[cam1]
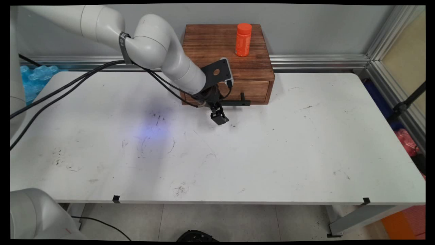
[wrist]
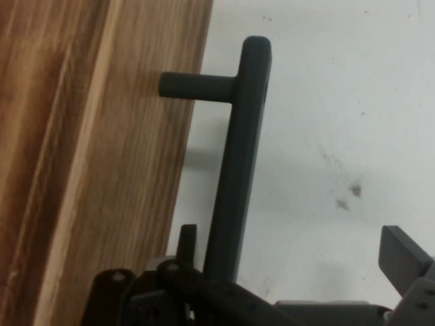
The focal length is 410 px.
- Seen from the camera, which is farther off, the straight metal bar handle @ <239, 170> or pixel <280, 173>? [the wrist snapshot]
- Pixel <280, 173>.
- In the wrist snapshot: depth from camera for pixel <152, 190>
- 0.227 m.
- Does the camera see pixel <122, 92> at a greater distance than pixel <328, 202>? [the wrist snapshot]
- No.
